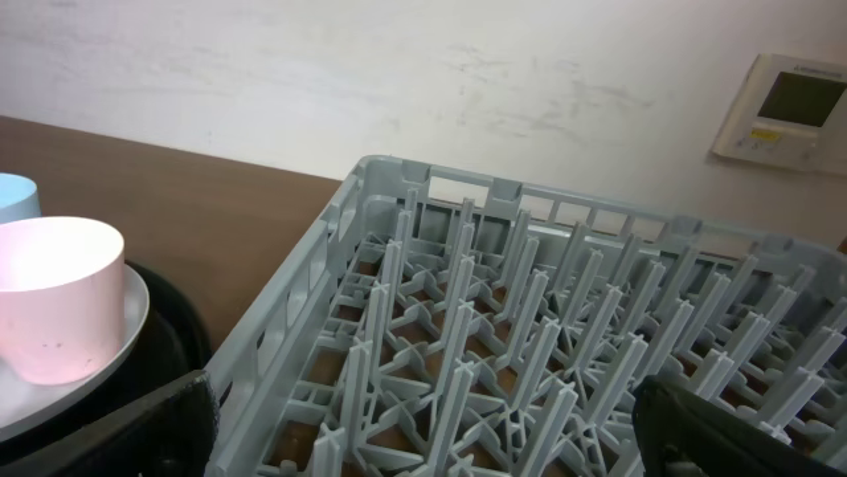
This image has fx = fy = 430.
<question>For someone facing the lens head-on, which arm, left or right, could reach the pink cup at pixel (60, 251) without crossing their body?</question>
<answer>right</answer>
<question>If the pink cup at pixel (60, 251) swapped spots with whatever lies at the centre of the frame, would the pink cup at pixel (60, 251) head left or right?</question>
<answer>right</answer>
